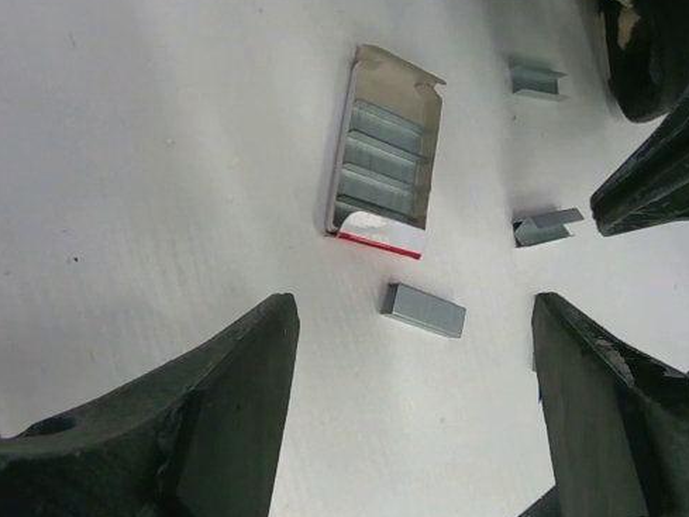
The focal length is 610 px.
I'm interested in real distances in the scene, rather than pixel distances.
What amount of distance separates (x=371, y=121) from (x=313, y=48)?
0.034 metres

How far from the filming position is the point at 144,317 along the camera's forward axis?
19.0 centimetres

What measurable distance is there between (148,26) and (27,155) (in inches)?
2.14

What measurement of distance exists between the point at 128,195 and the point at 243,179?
0.036 m

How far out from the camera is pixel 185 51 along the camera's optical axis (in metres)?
0.201

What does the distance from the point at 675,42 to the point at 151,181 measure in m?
0.243

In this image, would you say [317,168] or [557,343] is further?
[317,168]

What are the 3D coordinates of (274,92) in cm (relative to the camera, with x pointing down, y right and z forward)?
(-5.9, -2.4, 21.7)

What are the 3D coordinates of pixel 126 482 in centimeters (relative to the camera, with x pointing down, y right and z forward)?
(2.3, -2.2, 6.6)

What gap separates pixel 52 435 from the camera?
0.074 metres

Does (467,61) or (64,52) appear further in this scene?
(467,61)

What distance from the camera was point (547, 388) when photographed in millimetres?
129

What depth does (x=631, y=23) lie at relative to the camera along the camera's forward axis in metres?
0.300

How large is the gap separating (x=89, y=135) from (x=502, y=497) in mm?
213

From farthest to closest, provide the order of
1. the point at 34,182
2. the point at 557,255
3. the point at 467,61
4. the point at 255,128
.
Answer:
the point at 557,255
the point at 467,61
the point at 255,128
the point at 34,182

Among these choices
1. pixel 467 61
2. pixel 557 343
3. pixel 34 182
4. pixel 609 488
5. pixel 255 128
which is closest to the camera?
pixel 609 488

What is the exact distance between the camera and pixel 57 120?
0.181m

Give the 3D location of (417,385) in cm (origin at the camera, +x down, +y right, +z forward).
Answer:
(5.0, 2.9, 24.1)

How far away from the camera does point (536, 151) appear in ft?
0.950

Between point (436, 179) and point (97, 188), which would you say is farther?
point (436, 179)

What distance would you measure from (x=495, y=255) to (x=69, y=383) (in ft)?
0.567

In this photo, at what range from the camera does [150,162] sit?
193mm

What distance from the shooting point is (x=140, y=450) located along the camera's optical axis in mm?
69
